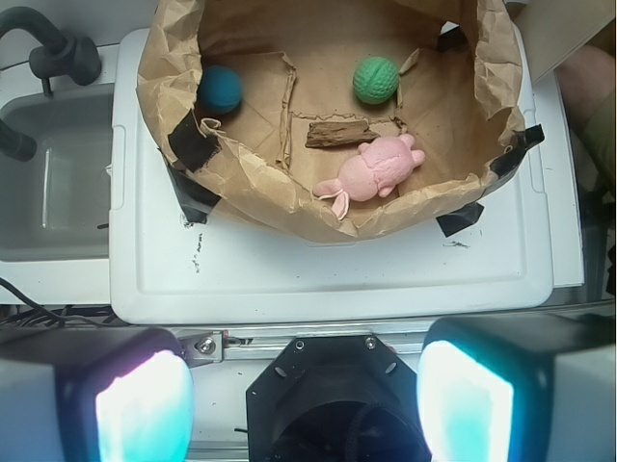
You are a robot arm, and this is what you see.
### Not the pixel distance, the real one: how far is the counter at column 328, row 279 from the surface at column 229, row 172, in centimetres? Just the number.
14.4

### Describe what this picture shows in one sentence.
An open brown paper bag holding two balls, a soft pink toy and a rough brown piece that looks like wood or bark sits on a white surface next to a grey sink, with a robot gripper in the foreground.

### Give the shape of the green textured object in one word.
Round

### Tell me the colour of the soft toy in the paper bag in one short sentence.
The soft toy is pink.

